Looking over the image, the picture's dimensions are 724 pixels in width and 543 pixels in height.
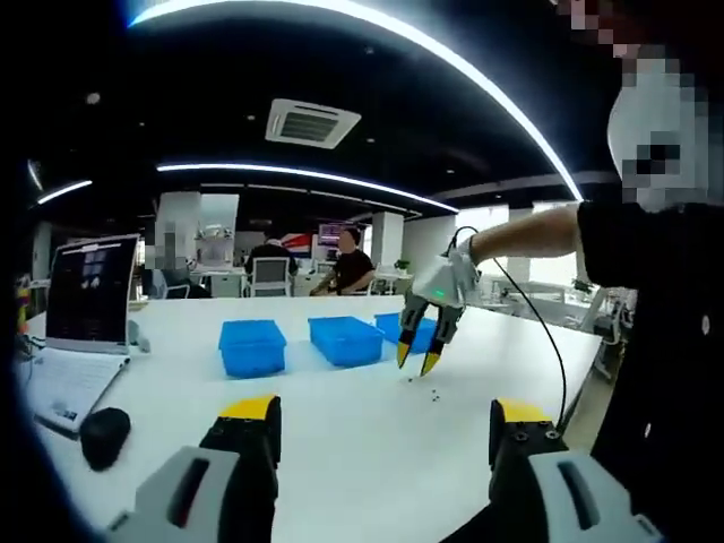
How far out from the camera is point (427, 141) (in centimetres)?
261.0

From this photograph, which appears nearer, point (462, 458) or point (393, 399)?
point (462, 458)

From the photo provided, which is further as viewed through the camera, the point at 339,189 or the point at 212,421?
the point at 339,189

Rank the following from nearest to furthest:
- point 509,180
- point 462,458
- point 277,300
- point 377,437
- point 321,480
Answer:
1. point 321,480
2. point 462,458
3. point 377,437
4. point 277,300
5. point 509,180

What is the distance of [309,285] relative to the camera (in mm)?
3227

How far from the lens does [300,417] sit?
0.254 meters

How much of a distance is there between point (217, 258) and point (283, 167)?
181.2 cm

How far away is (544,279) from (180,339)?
5060 mm

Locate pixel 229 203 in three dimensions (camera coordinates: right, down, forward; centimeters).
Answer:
(-261.2, -155.7, 334.8)

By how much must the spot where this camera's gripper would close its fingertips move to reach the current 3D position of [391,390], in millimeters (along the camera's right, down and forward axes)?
(22, 101, 222)

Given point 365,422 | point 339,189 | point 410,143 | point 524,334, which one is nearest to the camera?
point 365,422

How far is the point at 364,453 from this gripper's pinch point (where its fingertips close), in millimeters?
141

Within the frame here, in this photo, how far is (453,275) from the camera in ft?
0.958

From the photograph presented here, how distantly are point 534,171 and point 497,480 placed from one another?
164.74 inches

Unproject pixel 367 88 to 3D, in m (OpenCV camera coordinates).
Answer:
(-0.114, -1.903, 1.626)

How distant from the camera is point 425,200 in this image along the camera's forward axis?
182.72 inches

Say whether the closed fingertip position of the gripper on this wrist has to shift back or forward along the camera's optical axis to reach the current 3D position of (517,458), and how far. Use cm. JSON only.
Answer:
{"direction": "back", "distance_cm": 6.6}

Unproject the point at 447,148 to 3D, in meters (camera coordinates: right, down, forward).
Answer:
(0.923, -1.944, 2.718)

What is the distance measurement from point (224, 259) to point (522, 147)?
15.489ft

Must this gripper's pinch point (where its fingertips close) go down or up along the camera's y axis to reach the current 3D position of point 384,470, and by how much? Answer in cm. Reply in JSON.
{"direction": "down", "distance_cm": 11.9}

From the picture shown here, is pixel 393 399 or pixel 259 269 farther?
pixel 259 269

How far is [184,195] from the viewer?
2960 millimetres

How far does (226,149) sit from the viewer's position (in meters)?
2.422

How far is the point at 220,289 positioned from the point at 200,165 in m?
2.072

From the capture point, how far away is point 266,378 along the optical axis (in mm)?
339

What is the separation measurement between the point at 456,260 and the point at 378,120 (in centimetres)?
268.2

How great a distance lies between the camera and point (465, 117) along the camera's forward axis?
194.4cm
